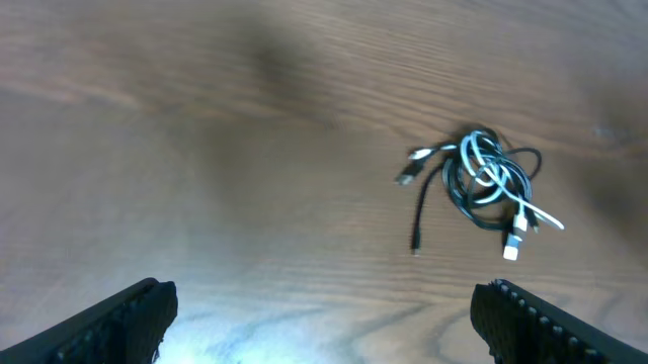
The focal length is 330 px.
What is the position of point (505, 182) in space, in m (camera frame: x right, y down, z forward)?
(0.208, 0.000, 0.380)

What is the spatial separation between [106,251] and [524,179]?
1.415 ft

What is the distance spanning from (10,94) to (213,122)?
16.5cm

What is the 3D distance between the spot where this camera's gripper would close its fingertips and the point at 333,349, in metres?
0.252

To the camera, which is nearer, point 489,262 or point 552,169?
point 489,262

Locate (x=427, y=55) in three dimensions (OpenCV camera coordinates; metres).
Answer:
(0.123, -0.155, 0.399)

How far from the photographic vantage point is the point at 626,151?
1.526ft

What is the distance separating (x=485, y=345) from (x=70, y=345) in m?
0.398

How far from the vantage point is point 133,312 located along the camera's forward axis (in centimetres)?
7.9

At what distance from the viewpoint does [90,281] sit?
27.0cm

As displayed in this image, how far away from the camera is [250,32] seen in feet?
1.126

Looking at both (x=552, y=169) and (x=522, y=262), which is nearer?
(x=522, y=262)

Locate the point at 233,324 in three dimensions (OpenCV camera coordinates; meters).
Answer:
(-0.084, 0.127, 0.293)

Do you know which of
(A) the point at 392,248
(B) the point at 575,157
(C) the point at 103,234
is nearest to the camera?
(C) the point at 103,234

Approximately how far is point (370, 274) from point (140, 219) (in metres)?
0.222

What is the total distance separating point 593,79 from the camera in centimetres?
47.1

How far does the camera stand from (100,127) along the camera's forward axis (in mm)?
291

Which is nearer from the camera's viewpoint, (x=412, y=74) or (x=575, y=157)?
(x=412, y=74)

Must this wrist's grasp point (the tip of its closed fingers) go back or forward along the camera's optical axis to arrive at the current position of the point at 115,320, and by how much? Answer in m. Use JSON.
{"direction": "back", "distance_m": 0.022}

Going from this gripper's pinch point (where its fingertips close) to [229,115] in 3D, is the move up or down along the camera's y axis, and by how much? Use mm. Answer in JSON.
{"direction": "up", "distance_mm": 99}

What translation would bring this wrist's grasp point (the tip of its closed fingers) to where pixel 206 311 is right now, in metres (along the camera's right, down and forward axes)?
(-0.106, 0.081, 0.194)

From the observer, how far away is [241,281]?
0.988 ft

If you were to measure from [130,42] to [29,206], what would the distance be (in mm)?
169

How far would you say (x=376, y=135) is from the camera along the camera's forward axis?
36.2 cm

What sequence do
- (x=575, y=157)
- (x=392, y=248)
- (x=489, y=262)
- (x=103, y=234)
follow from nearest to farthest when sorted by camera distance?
(x=103, y=234)
(x=392, y=248)
(x=489, y=262)
(x=575, y=157)

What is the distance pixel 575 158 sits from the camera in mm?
436

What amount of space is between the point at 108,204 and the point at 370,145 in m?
0.255
